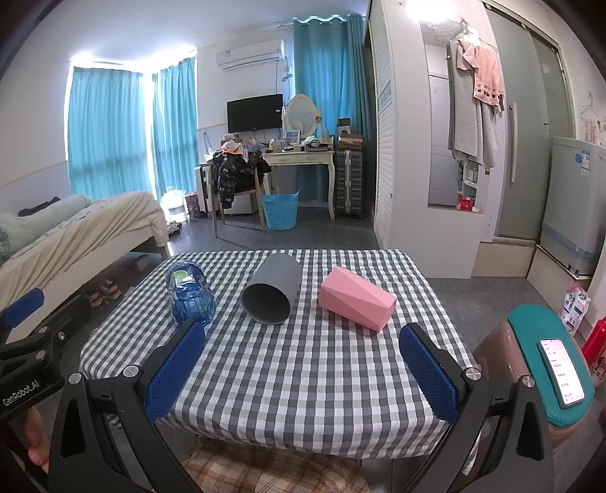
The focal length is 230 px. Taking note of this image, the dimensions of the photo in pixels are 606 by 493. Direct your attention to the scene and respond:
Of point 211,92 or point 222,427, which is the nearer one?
point 222,427

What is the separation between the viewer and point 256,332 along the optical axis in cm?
31.2

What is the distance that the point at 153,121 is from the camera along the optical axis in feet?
8.956

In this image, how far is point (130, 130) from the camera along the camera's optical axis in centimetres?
238.4

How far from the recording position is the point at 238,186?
1.889 metres

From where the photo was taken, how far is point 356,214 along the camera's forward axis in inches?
97.52

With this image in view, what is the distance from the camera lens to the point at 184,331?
91mm

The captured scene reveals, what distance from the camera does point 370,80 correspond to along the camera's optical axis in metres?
2.001

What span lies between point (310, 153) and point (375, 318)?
7.272ft

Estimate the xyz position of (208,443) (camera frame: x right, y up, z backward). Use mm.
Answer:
(-186, -368, -320)

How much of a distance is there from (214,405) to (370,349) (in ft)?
0.657

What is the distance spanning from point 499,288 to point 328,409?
1578 millimetres

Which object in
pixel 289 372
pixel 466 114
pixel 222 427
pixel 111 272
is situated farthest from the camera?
pixel 111 272

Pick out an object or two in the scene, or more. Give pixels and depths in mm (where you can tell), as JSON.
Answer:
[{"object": "grey cup", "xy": [271, 289]}, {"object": "teal-topped stool", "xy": [537, 341]}, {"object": "phone", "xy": [563, 373]}, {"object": "blue cup", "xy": [189, 294], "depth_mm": 291}]

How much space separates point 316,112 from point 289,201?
3.858 ft

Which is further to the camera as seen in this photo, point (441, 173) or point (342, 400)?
point (441, 173)

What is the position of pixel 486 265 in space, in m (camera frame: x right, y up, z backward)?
(1.240, -0.069, -1.221)

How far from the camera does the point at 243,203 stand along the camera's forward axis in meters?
2.644
